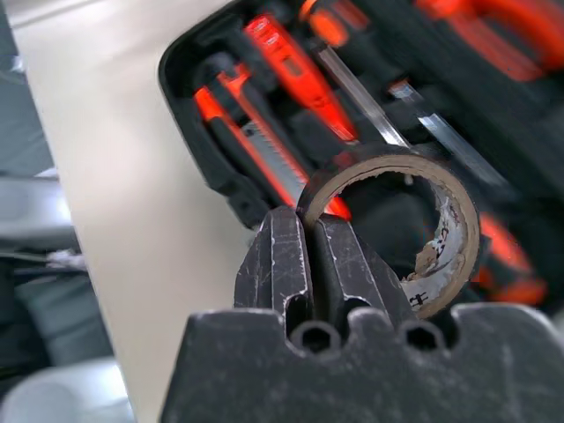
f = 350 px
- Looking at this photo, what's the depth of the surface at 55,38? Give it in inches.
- Roughly 10.1 inches from the viewpoint.
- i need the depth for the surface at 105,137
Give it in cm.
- 22.8 centimetres from the camera.
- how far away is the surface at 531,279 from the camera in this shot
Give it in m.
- Roughly 0.148 metres.
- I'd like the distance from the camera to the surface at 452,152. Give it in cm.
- That's 17.1 centimetres.
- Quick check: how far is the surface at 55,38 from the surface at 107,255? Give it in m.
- Straight line: 0.174 metres.
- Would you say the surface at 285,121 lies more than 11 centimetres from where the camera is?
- Yes.
